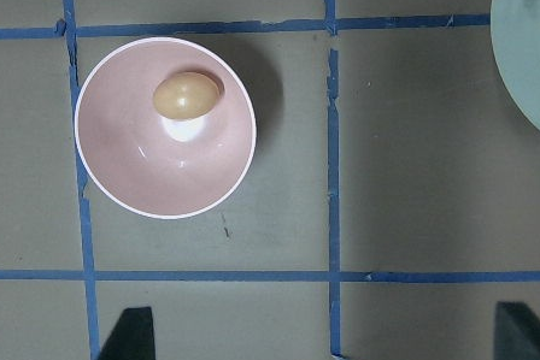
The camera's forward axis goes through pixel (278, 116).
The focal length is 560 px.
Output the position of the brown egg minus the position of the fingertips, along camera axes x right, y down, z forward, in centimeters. (-9.2, -7.7, 32.2)
